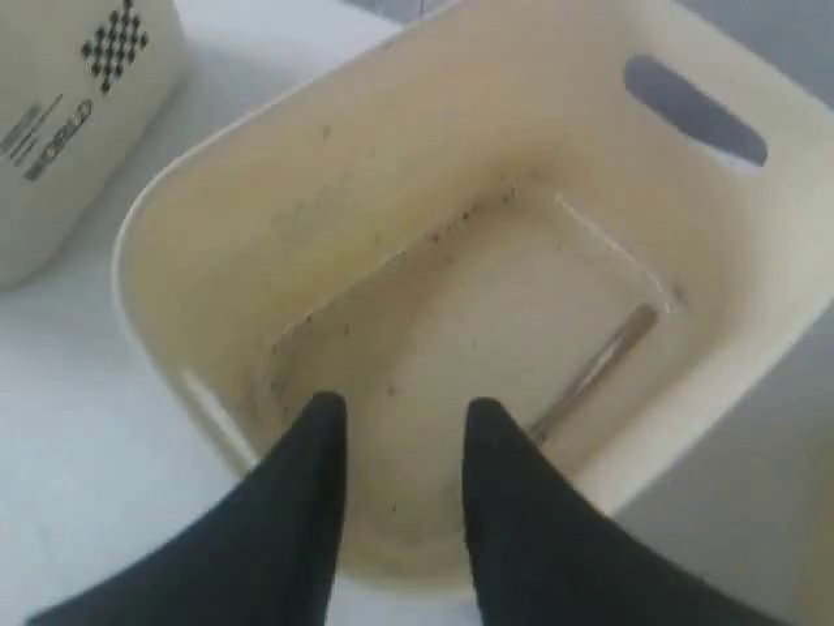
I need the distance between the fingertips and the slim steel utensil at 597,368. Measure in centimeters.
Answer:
24.3
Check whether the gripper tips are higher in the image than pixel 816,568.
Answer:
yes
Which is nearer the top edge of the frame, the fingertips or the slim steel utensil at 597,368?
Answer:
the slim steel utensil at 597,368
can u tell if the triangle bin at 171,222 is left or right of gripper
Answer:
left
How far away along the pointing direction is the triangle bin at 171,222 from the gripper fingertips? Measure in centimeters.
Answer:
13.1
